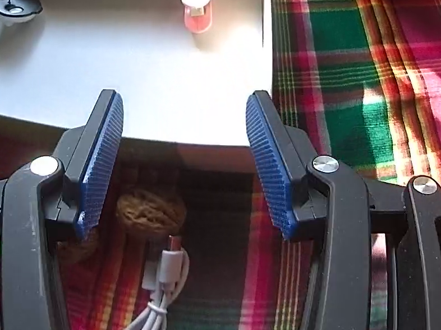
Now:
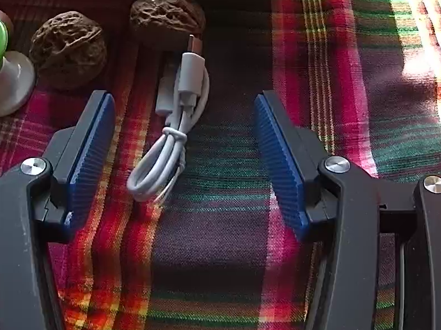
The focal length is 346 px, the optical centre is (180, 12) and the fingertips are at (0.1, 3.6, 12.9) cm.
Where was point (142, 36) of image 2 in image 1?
[128, 229]
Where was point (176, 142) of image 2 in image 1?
[158, 316]
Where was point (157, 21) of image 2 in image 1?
[139, 225]
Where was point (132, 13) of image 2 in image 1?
[118, 210]
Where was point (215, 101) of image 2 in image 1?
[194, 280]
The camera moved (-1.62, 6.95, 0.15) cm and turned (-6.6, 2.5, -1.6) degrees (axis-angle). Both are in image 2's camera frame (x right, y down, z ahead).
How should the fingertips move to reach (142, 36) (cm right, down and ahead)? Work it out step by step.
Match in image 1: (128, 229)
Lens distortion: too large to triangulate
Depth by eye ~ 13.4 cm
Right of the camera = (x - centre x) * depth / focal length = (142 - 180) * 13.4 / 346 = -1.5 cm
Down from the camera = (y - centre y) * depth / focal length = (36 - 12) * 13.4 / 346 = 0.9 cm
Offset = (right, down, depth) - fingertips = (-1.5, 0.9, 13.4) - (0.1, 3.6, 12.9) = (-1.6, -2.7, 0.5) cm
Would the fingertips close on that exact spot? no
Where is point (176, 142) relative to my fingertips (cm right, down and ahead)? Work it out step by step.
Match in image 1: (158, 316)
Lens distortion: too large to triangulate
Depth by eye ~ 11.4 cm
Right of the camera ~ -0.2 cm
Down from the camera ~ 4.5 cm
Offset = (right, down, depth) - fingertips = (-0.2, 4.5, 11.4) - (0.1, 3.6, 12.9) = (-0.3, 0.9, -1.5) cm
Would the fingertips close on that exact spot? yes
